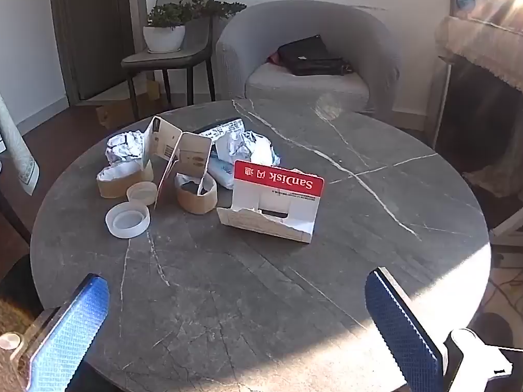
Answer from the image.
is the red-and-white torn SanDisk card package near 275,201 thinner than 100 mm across yes
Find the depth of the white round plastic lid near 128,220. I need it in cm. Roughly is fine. That's 28 cm.
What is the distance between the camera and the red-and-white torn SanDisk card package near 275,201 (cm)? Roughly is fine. It's about 27 cm away.
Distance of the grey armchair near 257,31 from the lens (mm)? The camera is 1321 mm from the grey armchair near 257,31.
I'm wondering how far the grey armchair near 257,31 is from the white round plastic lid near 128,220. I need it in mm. Just about 1279 mm.
